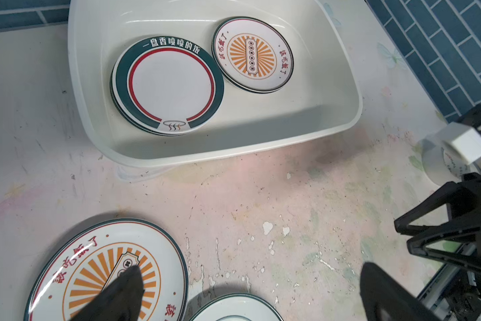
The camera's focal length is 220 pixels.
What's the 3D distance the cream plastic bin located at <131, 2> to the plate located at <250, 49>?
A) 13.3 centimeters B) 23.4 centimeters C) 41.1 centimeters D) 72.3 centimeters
B) 23.4 centimeters
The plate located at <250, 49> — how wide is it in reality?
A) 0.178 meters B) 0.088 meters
A) 0.178 meters
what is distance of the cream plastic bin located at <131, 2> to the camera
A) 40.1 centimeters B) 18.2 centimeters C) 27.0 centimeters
A) 40.1 centimeters
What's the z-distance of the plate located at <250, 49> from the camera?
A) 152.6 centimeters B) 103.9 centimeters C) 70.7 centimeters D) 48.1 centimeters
D) 48.1 centimeters
